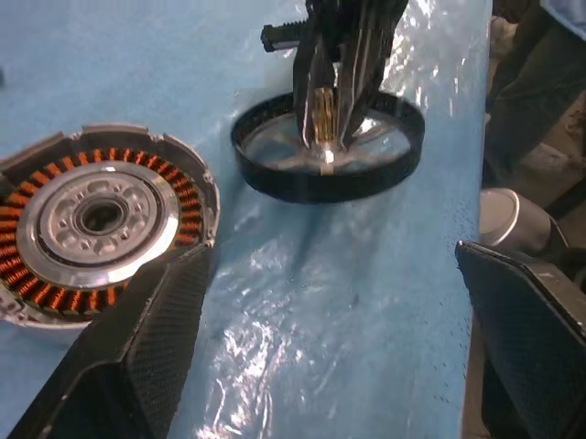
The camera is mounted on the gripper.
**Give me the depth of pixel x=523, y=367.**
I'd say 7 cm.

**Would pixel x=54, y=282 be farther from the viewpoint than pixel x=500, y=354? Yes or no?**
Yes.

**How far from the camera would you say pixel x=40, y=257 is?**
I'd say 13 cm.

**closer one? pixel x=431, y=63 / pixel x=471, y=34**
That's pixel x=431, y=63.

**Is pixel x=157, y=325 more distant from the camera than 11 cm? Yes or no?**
No.

